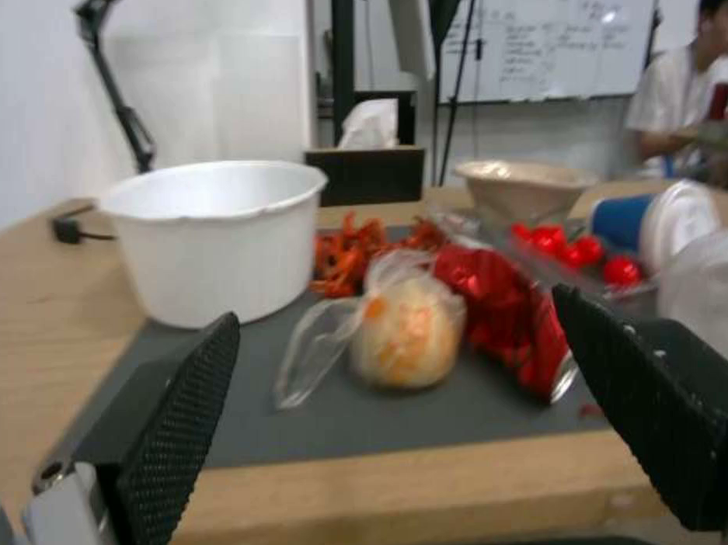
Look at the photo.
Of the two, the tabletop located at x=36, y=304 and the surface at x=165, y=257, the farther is the tabletop located at x=36, y=304.
